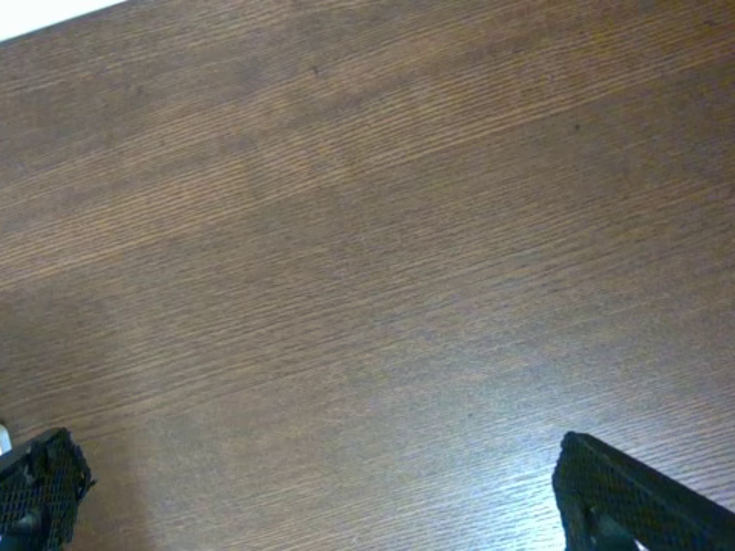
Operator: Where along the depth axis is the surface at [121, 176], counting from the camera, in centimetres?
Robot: 29.7 centimetres from the camera.
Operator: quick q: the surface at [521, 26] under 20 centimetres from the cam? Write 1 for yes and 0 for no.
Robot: 0
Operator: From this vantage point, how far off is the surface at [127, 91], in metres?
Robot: Its depth is about 0.298 metres.
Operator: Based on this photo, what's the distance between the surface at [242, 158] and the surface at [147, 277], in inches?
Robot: Roughly 3.7 inches.
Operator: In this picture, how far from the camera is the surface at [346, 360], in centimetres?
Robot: Approximately 30.3 centimetres.
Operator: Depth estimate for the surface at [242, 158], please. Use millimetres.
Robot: 302 millimetres from the camera.
